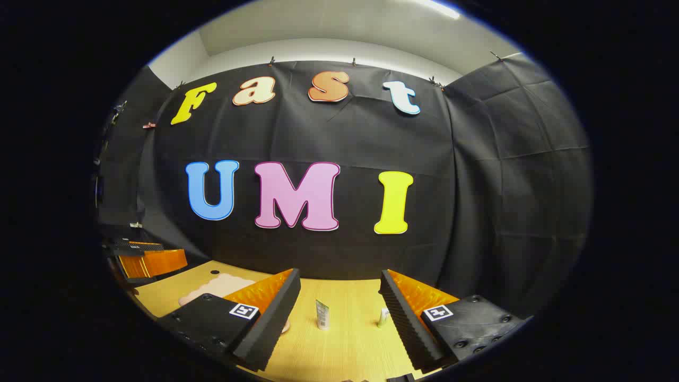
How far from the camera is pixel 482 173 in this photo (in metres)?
0.615

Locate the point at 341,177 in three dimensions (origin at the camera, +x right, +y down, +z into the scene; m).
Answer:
(0.004, -0.086, 0.693)

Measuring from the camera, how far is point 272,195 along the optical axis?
0.665 m

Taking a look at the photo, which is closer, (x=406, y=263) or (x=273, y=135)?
(x=273, y=135)

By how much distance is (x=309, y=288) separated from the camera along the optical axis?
0.667 meters

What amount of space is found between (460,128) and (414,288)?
106.5cm

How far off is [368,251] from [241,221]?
1.953 ft

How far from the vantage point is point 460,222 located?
705 mm

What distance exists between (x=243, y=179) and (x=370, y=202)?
55.7 cm

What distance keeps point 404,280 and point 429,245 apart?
775 millimetres

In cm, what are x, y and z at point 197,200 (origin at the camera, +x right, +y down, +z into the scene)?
(-70.7, 2.4, 62.0)

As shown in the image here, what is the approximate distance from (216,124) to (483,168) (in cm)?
133.6

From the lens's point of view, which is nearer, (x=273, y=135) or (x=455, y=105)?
(x=273, y=135)

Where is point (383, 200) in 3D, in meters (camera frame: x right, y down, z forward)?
(0.185, 0.021, 0.711)

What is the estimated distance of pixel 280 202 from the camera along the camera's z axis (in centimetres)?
67.1

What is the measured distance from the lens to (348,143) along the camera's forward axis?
709mm

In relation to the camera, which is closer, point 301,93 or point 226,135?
point 226,135

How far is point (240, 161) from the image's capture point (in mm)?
638

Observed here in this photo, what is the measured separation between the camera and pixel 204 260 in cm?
68.5

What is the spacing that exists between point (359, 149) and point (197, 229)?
946mm

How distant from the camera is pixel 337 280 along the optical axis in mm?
756
